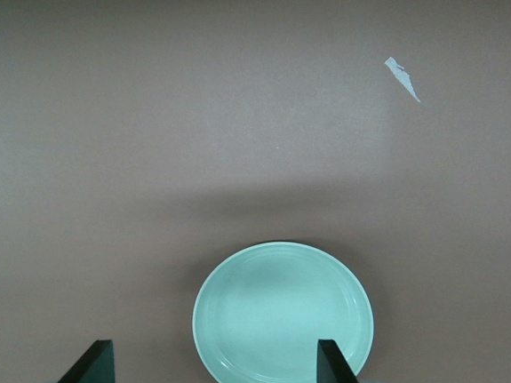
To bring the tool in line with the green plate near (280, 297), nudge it right.
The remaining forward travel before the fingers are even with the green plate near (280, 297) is 22.6cm.
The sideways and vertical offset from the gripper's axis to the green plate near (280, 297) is 5.8cm right and 4.9cm down.
